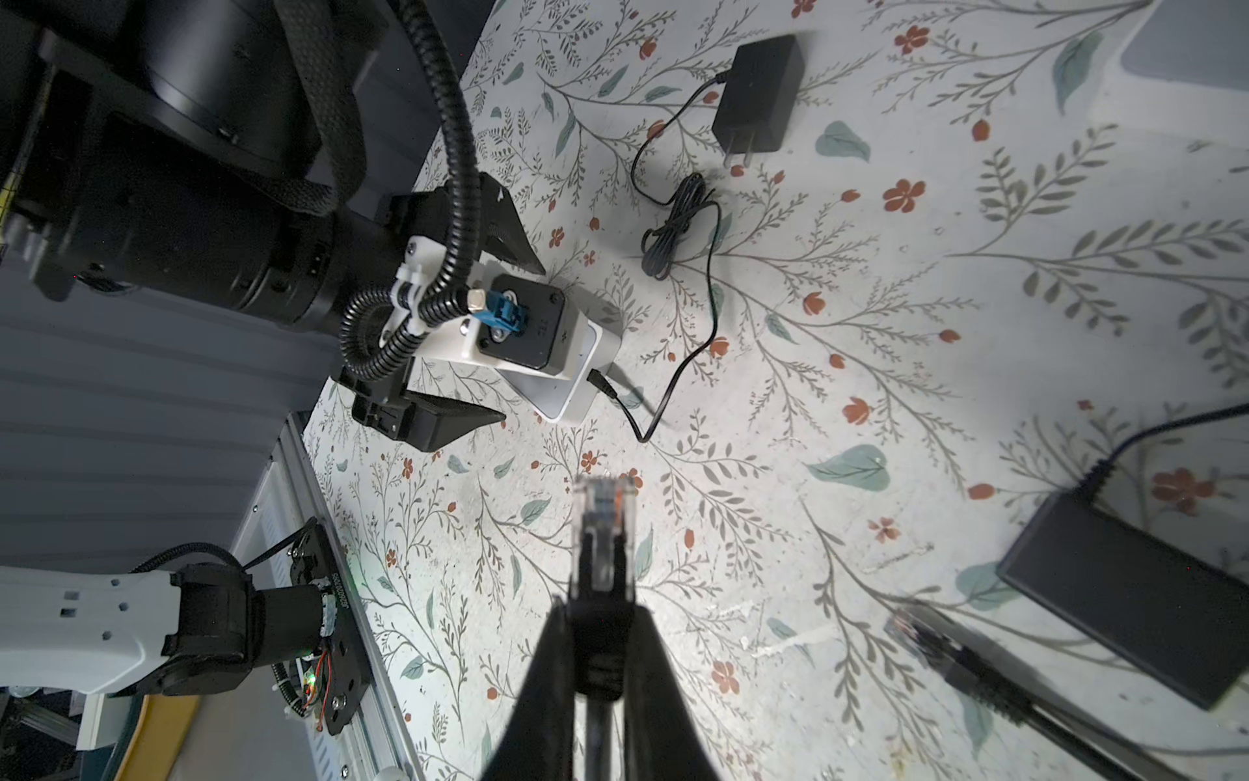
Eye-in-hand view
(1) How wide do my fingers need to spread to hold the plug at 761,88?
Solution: 4cm
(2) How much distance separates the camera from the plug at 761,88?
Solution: 24cm
